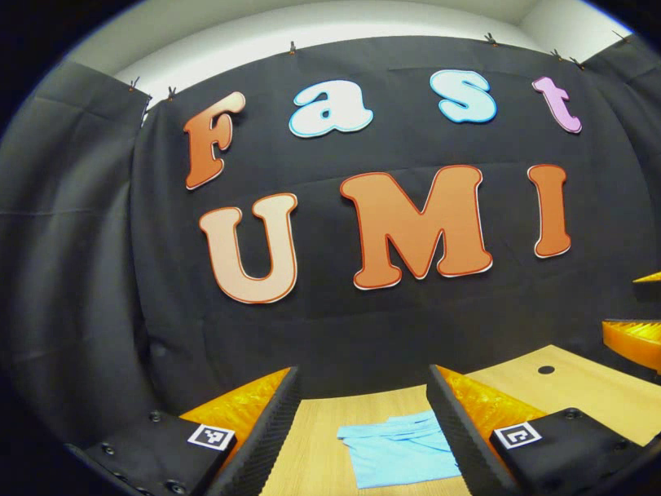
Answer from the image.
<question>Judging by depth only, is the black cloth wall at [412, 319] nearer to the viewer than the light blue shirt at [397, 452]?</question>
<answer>no</answer>
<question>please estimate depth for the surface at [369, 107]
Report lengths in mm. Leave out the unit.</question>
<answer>618</answer>
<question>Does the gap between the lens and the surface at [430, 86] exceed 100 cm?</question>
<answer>no</answer>
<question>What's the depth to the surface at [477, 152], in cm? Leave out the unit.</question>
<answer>56.2</answer>
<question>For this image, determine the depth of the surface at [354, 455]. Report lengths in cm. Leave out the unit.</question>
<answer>38.7</answer>
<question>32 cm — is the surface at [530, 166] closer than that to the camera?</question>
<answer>no</answer>
